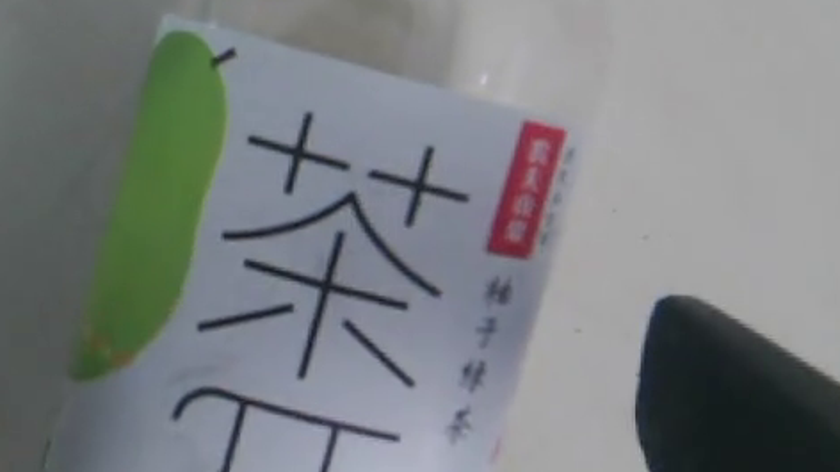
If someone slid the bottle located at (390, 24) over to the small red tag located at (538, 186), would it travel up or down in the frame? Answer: Down
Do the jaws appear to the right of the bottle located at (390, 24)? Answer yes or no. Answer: No
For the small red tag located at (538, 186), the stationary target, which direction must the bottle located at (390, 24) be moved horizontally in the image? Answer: Right
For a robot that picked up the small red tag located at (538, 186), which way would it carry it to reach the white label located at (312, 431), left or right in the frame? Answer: Left
